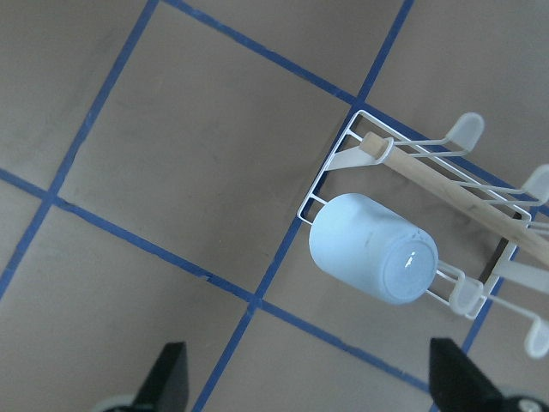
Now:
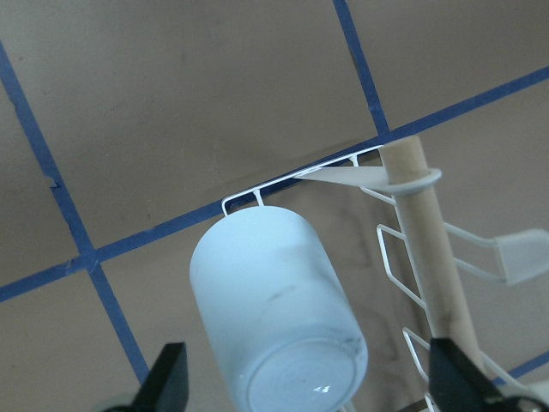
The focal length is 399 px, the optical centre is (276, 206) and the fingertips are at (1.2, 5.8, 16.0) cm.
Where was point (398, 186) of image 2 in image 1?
[380, 158]
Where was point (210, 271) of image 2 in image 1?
[329, 255]
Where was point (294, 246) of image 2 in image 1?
[357, 213]
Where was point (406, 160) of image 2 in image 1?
[373, 146]
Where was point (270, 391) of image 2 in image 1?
[397, 283]
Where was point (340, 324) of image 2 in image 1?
[404, 232]
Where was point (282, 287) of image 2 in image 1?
[367, 236]
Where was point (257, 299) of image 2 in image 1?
[360, 250]
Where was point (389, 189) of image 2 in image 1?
[378, 161]
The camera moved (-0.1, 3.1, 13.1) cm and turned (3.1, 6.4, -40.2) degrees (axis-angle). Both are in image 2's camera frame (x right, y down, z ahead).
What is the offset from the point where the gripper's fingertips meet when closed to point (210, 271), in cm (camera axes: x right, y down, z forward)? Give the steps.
Same point in image 1: (329, 255)
Lens distortion: small
Corrected for the turn = (329, 255) rotated by (-3.1, -6.4, 40.2) degrees = (236, 283)
Parallax in x = 236 - 210 = 26 px
Pixels from centre = 236 - 276 = -40 px
Depth = (focal length * move right - pixels from centre * move ahead) / parallax = (399 * (-0.1) - (-40) * 13.1) / 26 = (-39.9 - (-524)) / 26 = 484.1 / 26 = 18.6 cm
Right of the camera = (x - centre x) * depth / focal length = (210 - 276) * 18.6 / 399 = -3.1 cm
Down from the camera = (y - centre y) * depth / focal length = (271 - 206) * 18.6 / 399 = 3.0 cm
From the fingertips = (right, down, depth) - fingertips = (-3.1, 3.0, 18.6) - (1.2, 5.8, 16.0) = (-4.3, -2.8, 2.6) cm
Between the fingers? no
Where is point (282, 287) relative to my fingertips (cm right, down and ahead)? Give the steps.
Same point in image 1: (367, 236)
Lens distortion: small
Corrected for the turn = (367, 236) rotated by (-3.1, -6.4, 40.2) degrees = (278, 292)
Parallax in y = 292 - 287 = 5 px, too small to triangulate
Estimated depth: about 16.5 cm
Right of the camera = (x - centre x) * depth / focal length = (282 - 276) * 16.5 / 399 = 0.2 cm
Down from the camera = (y - centre y) * depth / focal length = (287 - 206) * 16.5 / 399 = 3.3 cm
From the fingertips = (right, down, depth) - fingertips = (0.2, 3.3, 16.5) - (1.2, 5.8, 16.0) = (-1.0, -2.5, 0.5) cm
Between the fingers? no
